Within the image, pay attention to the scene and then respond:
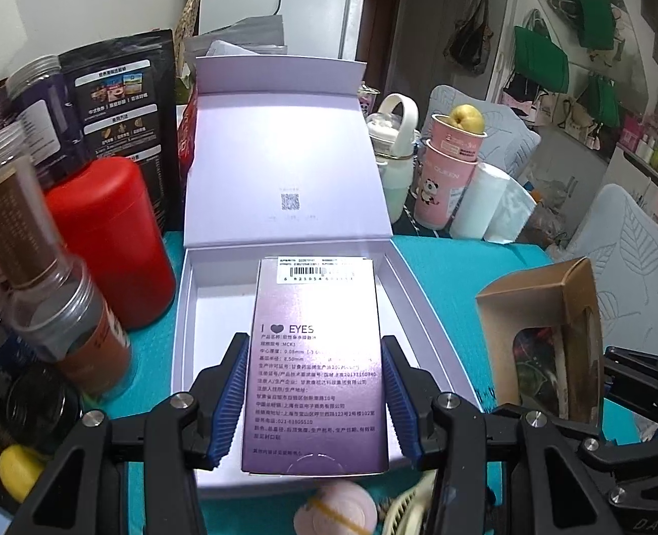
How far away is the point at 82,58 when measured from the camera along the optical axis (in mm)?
180

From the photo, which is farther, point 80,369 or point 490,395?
point 490,395

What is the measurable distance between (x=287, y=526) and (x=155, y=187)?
14.33 inches

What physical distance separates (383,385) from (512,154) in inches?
24.53

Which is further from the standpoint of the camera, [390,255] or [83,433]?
[390,255]

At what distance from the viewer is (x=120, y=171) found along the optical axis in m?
0.205

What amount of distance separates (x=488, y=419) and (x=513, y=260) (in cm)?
44.7

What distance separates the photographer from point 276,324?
0.114m

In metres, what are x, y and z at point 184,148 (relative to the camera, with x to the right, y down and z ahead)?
(-0.169, -0.139, 0.315)

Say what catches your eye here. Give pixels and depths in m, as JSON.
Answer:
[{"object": "open white box", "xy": [185, 323], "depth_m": 0.246}, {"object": "white roll", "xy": [480, 201], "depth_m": 0.433}, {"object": "red canister", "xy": [111, 242], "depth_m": 0.205}, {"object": "cream clip", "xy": [409, 515], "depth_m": 0.145}, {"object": "white bottle", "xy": [392, 156], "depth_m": 0.384}, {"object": "raised lid", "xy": [283, 161], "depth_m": 0.334}]

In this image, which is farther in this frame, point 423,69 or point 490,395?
point 423,69

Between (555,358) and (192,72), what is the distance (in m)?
0.645

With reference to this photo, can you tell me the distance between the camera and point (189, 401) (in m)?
0.072

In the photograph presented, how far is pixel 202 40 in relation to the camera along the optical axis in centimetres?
42.7

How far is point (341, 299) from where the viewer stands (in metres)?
0.121

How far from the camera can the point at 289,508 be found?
178 mm

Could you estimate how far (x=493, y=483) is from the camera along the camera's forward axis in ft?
0.655

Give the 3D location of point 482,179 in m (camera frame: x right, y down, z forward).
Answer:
(0.230, -0.130, 0.410)
